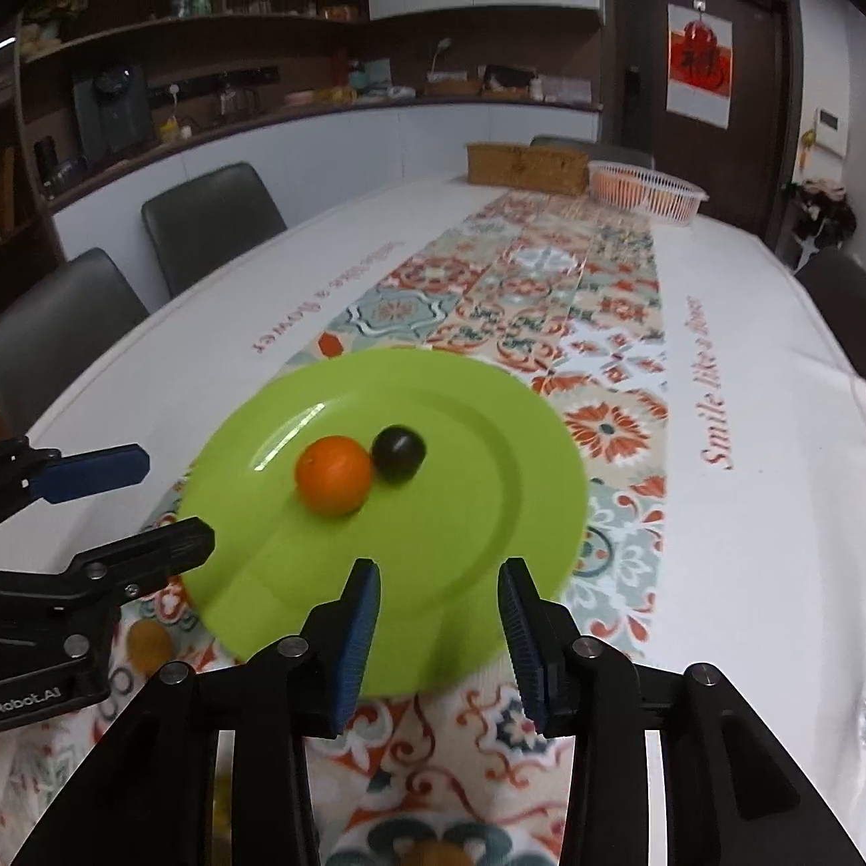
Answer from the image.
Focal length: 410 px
Operator: Is the pixel column number of the small brown fruit at (148, 641) lower than that of the image's centre column? Return JSON.
Robot: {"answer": "yes"}
Operator: Would swinging the camera left bring the small brown fruit at (148, 641) closer to the middle of the image? Return JSON.
Robot: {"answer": "yes"}
